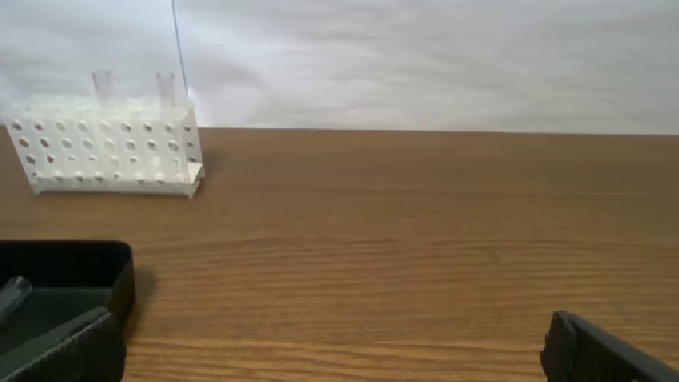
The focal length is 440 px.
viewer distance to pixel (128, 132): 44.5 cm
pixel (586, 238) depth estimate: 42.9 cm
farther one between pixel (524, 366) and pixel (571, 183): pixel (571, 183)
shallower of pixel (169, 82) and pixel (261, 241): pixel (261, 241)
pixel (659, 170) camera range: 55.4 cm
dist pixel (571, 183) to pixel (586, 238): 11.0 cm
